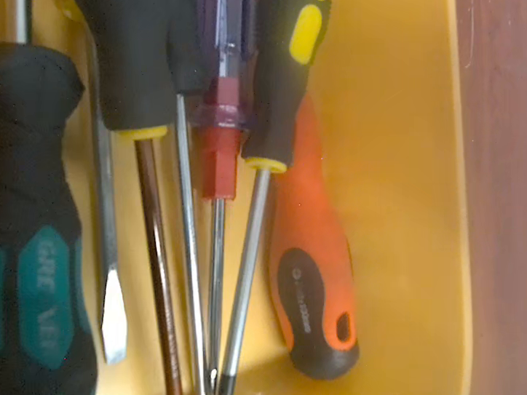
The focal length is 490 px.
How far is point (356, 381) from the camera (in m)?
0.173
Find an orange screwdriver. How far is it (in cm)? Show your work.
Location: (309, 249)
Edges: (270, 243), (346, 236)
Size in the image = √((346 - 270)² + (243 - 236)²) = 76 px
True size ≈ 2.7 cm
Depth = focal length × true size / size in the image = 490 × 2.7 / 76 = 17.4 cm
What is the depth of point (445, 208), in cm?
17.0
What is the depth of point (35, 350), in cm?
9.5
